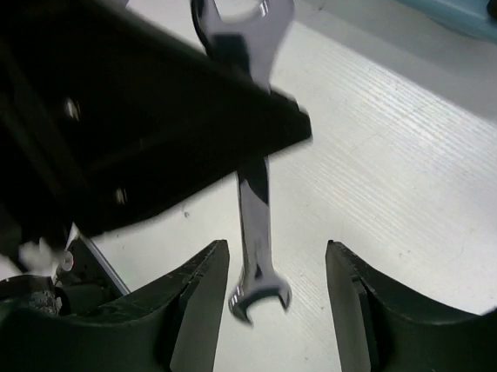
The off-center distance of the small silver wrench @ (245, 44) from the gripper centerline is 1.1 centimetres to the left.
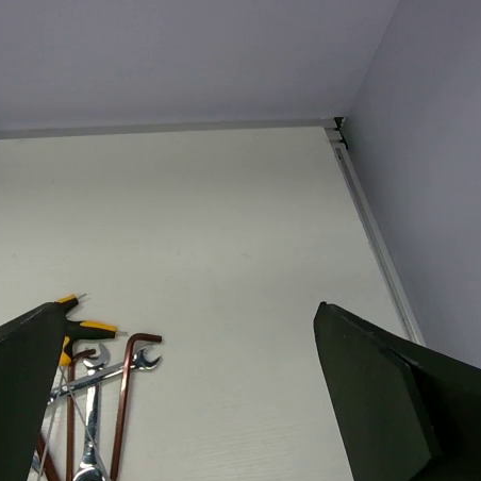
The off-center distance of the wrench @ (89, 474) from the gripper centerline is 9.6 centimetres to the left.
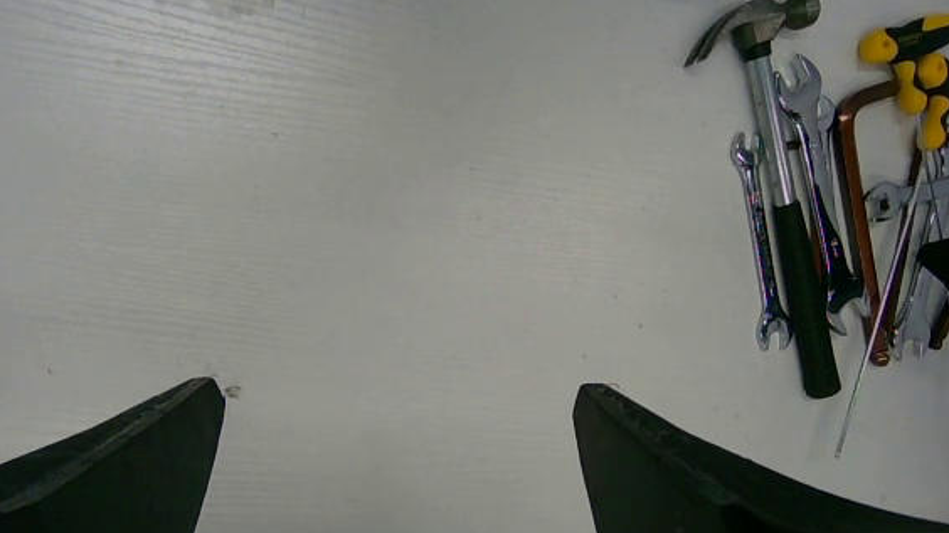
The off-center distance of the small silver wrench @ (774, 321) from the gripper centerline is 22.2 centimetres to the right.
